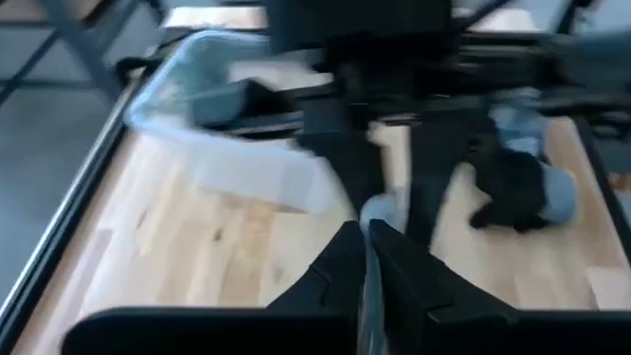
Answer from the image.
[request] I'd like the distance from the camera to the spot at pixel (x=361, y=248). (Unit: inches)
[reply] 3.3
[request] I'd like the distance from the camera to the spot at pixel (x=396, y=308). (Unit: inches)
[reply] 2.9
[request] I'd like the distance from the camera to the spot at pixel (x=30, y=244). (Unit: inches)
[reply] 58.8
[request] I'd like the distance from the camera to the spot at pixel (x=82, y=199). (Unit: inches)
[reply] 21.7
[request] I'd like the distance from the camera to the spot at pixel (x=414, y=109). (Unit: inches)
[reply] 5.9
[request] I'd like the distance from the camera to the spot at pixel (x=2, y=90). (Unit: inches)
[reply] 80.3
